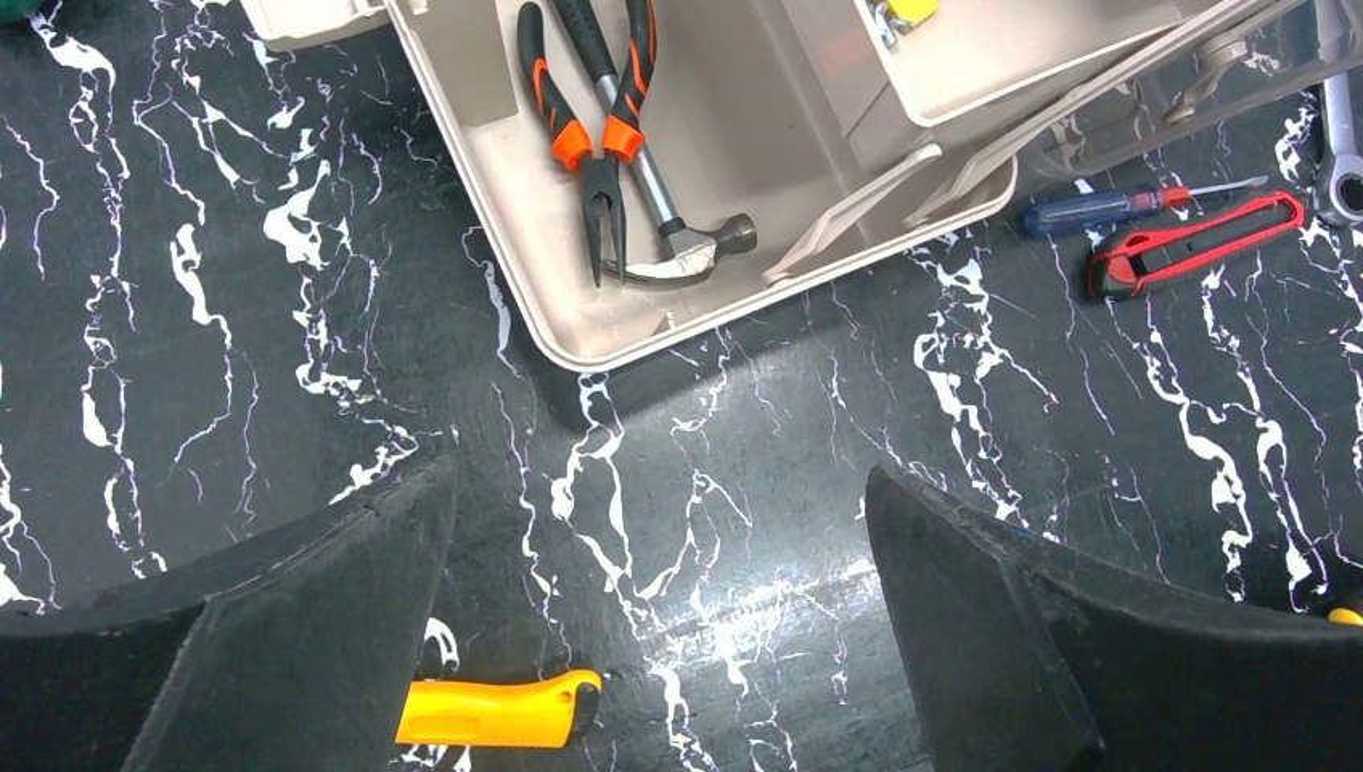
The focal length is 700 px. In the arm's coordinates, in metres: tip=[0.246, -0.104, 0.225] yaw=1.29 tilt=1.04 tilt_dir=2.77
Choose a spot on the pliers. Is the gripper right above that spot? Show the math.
Pliers: pixel (593, 168)
Spot straight below the gripper: (604, 491)
Error right in the image ≈ -0.009 m
Error up in the image ≈ 0.162 m
Image right, in the arm's axes = (cos(yaw), sin(yaw)) = (cos(1.29), sin(1.29)) = (0.277, 0.961)
Image up, in the arm's axes = (-sin(yaw), cos(yaw)) = (-0.961, 0.277)
Move = error right × image right + error up × image up = -0.009 × (0.277, 0.961) + 0.162 × (-0.961, 0.277) = (-0.158, 0.036) m
New position = tip + move = (0.246, -0.104) + (-0.158, 0.036) = (0.088, -0.068) m
Length of the move = √((-0.158)² + 0.036²) = 0.162 m
Lined up (within 0.02 m)? 0.162 ≥ 0.02, so no
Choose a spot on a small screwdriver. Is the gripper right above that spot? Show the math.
Small screwdriver: pixel (1058, 217)
Spot straight below the gripper: (604, 491)
Error right in the image ≈ 0.258 m
Error up in the image ≈ 0.158 m
Image right, in the arm's axes = (cos(yaw), sin(yaw)) = (cos(1.29), sin(1.29)) = (0.277, 0.961)
Image up, in the arm's axes = (-sin(yaw), cos(yaw)) = (-0.961, 0.277)
Move = error right × image right + error up × image up = 0.258 × (0.277, 0.961) + 0.158 × (-0.961, 0.277) = (-0.080, 0.292) m
New position = tip + move = (0.246, -0.104) + (-0.080, 0.292) = (0.166, 0.188) m
Length of the move = √((-0.080)² + 0.292²) = 0.303 m
Lined up (within 0.02 m)? 0.303 ≥ 0.02, so no
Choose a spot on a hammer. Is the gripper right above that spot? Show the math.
Hammer: pixel (693, 248)
Spot straight below the gripper: (604, 491)
Error right in the image ≈ 0.043 m
Error up in the image ≈ 0.125 m
Image right, in the arm's axes = (cos(yaw), sin(yaw)) = (cos(1.29), sin(1.29)) = (0.277, 0.961)
Image up, in the arm's axes = (-sin(yaw), cos(yaw)) = (-0.961, 0.277)
Move = error right × image right + error up × image up = 0.043 × (0.277, 0.961) + 0.125 × (-0.961, 0.277) = (-0.108, 0.076) m
New position = tip + move = (0.246, -0.104) + (-0.108, 0.076) = (0.138, -0.028) m
Length of the move = √((-0.108)² + 0.076²) = 0.132 m
Lined up (within 0.02 m)? 0.132 ≥ 0.02, so no
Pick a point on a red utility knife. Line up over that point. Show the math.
Red utility knife: pixel (1166, 256)
Spot straight below the gripper: (604, 491)
Error right in the image ≈ 0.328 m
Error up in the image ≈ 0.138 m
Image right, in the arm's axes = (cos(yaw), sin(yaw)) = (cos(1.29), sin(1.29)) = (0.277, 0.961)
Image up, in the arm's axes = (-sin(yaw), cos(yaw)) = (-0.961, 0.277)
Move = error right × image right + error up × image up = 0.328 × (0.277, 0.961) + 0.138 × (-0.961, 0.277) = (-0.042, 0.353) m
New position = tip + move = (0.246, -0.104) + (-0.042, 0.353) = (0.204, 0.249) m
Length of the move = √((-0.042)² + 0.353²) = 0.355 m
Lined up before the move (within 0.02 m)? 0.355 ≥ 0.02, so no
